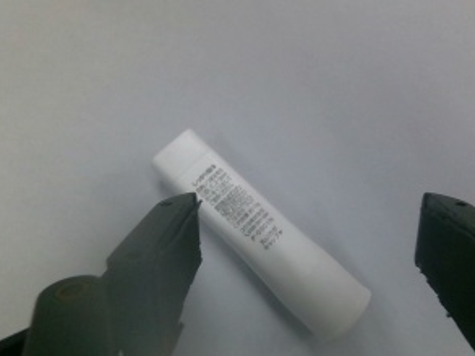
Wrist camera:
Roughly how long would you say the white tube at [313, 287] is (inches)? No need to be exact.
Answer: 3in
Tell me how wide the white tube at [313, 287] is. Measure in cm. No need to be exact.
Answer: 2cm
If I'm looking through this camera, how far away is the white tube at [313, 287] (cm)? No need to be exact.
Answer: 12cm
